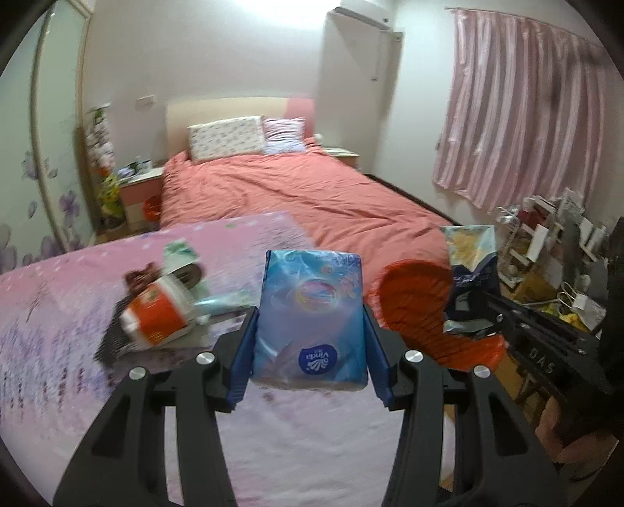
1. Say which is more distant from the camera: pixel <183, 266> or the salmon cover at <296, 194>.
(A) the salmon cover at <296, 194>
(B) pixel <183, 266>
A
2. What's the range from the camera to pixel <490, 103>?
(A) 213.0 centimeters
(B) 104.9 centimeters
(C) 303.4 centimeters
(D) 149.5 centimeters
D
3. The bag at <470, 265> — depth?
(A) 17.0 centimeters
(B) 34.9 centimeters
A
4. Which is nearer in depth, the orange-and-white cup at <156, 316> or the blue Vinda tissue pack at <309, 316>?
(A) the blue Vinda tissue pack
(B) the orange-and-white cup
A
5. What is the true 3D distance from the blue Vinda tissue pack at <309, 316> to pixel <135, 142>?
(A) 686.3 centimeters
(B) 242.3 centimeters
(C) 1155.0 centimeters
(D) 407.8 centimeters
B
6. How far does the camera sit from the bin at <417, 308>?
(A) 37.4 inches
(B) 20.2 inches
B
